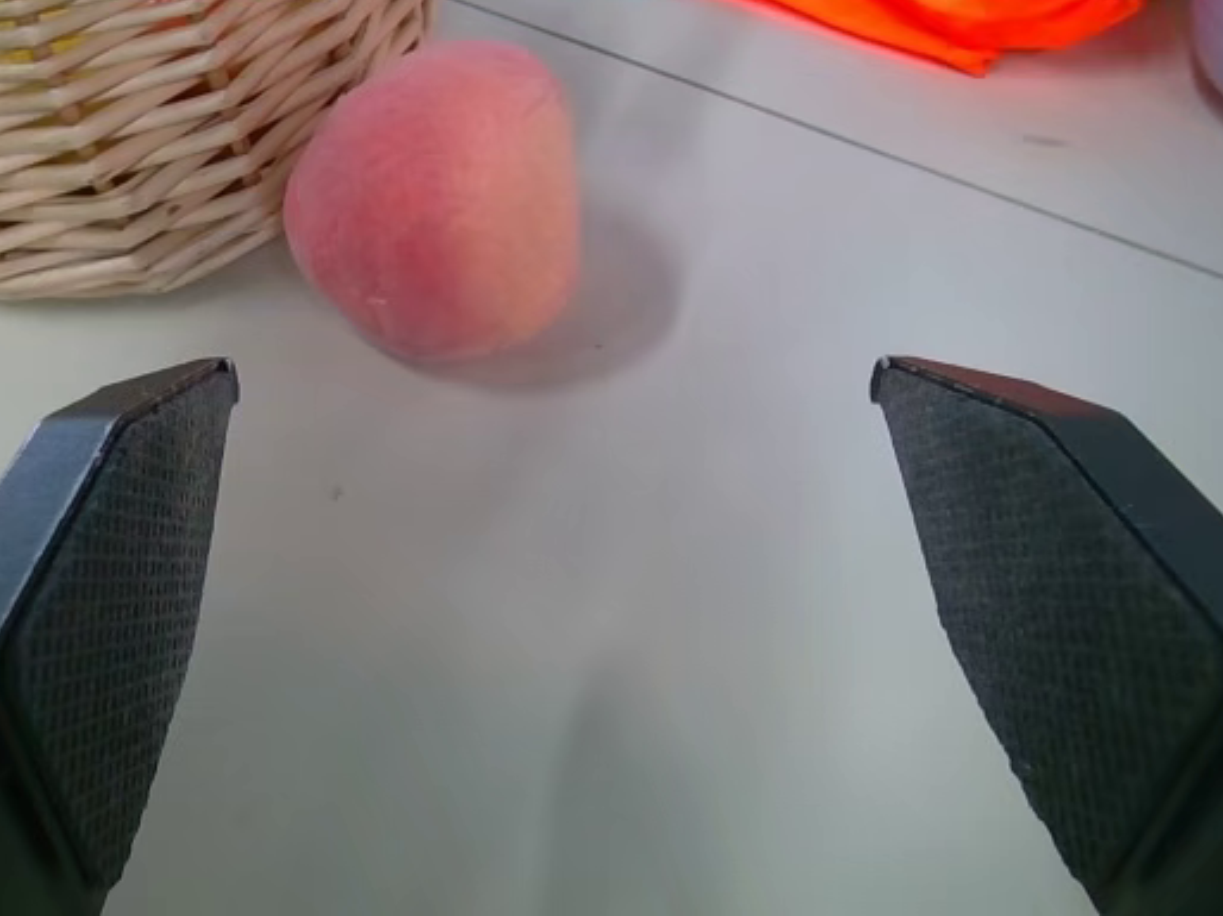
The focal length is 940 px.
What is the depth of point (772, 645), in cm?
17.2
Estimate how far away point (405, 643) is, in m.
0.171
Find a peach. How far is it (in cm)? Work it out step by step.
Location: (436, 196)
Edges: (431, 44), (431, 362)
Size in pixels = 362 − 44 = 318 px
Physical size ≈ 6.9 cm
Depth = focal length × physical size ÷ size in pixels = 940 × 6.9 ÷ 318 = 20.4 cm
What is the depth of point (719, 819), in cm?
15.0
